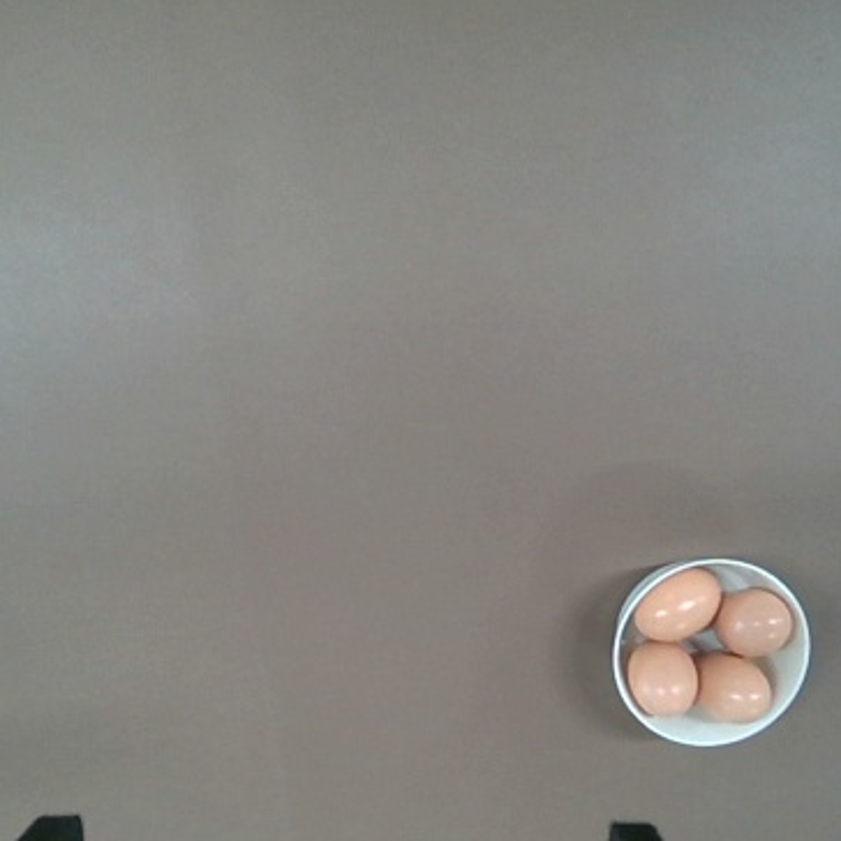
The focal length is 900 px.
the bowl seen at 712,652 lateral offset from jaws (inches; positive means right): 7.9
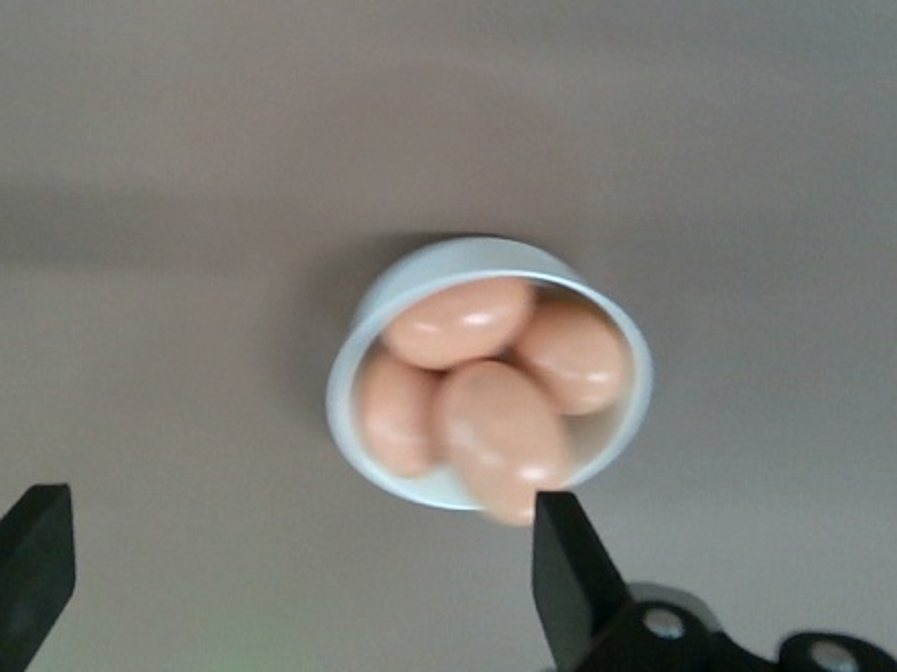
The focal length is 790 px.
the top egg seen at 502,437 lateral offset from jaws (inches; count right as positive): 2.4
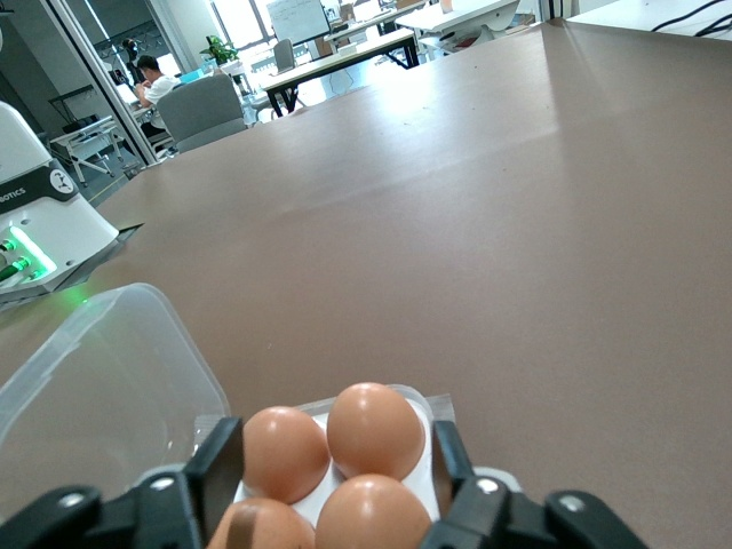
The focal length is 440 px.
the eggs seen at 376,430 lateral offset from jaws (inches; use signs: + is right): 0.6
